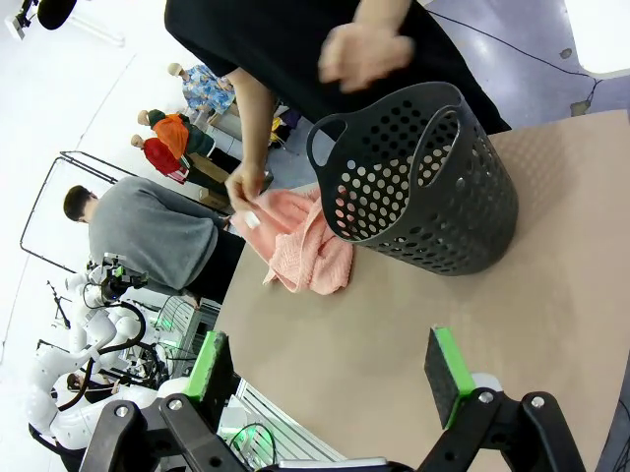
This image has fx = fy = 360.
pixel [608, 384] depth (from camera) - 269 millimeters.
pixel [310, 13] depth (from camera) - 537 millimeters.
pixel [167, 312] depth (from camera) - 2695 millimeters.
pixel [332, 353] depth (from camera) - 670 millimeters.
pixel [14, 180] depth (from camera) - 2544 millimeters.
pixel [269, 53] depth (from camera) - 605 millimeters.
